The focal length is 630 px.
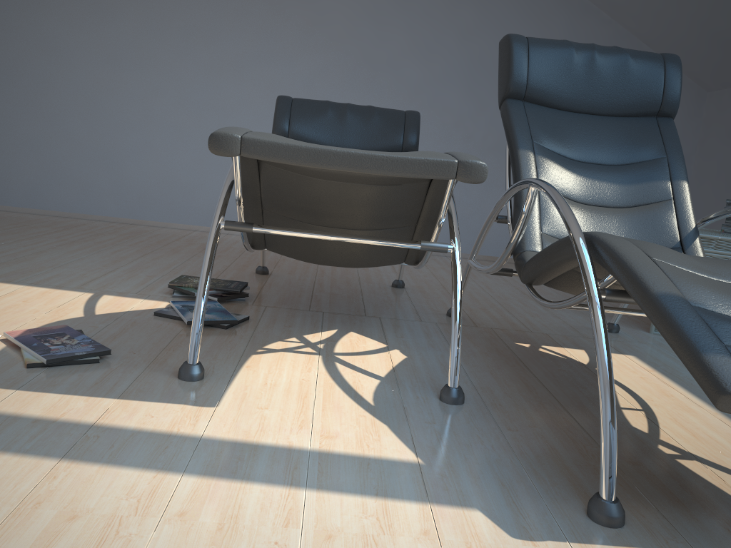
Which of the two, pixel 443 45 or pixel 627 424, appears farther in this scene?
pixel 443 45

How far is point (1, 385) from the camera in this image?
5.30ft

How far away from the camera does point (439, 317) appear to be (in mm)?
2930

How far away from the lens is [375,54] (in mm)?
4812

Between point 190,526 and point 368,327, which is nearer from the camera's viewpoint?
point 190,526

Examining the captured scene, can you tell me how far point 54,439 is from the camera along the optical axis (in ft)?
4.47

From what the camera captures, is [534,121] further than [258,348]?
Yes

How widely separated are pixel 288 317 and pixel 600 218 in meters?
1.28

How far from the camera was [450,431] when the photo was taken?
1.64m

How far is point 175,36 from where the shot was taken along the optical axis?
4.73 meters

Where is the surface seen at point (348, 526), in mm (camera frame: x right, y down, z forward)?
(-32, 463, 1159)

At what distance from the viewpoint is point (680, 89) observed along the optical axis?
256cm

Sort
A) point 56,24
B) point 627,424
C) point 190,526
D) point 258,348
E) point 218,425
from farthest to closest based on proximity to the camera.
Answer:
1. point 56,24
2. point 258,348
3. point 627,424
4. point 218,425
5. point 190,526

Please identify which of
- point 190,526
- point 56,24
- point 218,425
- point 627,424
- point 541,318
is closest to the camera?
point 190,526

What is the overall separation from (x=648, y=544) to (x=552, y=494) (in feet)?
0.70

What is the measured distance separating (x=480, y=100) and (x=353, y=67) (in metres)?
1.01

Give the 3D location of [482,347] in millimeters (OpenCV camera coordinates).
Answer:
(463, 288, 2494)

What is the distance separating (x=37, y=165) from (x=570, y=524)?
4822mm

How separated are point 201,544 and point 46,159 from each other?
4.56 meters

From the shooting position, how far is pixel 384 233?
227 cm

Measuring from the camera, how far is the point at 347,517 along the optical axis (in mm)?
1188

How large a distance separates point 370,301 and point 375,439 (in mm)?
1580

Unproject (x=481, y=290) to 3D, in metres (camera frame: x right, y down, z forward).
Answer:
(0.68, 0.10, 3.74)
